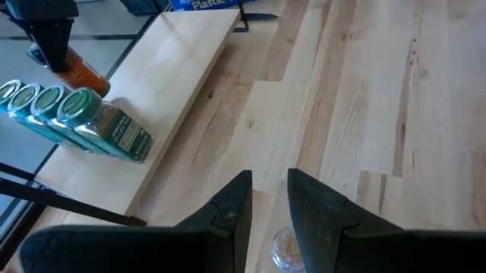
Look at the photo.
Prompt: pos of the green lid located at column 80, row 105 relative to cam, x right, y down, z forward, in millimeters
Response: (-169, -34, 250)

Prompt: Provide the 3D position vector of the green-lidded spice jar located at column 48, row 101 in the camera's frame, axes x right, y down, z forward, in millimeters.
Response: (-219, -42, 271)

